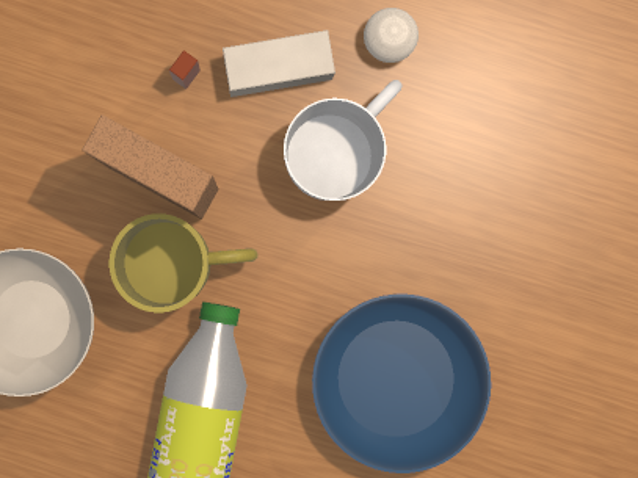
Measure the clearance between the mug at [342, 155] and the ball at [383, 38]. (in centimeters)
1.9 cm.
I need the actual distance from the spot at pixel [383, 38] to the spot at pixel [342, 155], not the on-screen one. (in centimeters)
9.9 cm.
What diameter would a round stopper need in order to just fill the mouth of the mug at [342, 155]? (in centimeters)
7.4 cm.
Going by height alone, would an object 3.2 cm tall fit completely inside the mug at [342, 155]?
Yes.
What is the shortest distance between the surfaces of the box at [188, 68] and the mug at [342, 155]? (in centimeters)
8.7 cm.
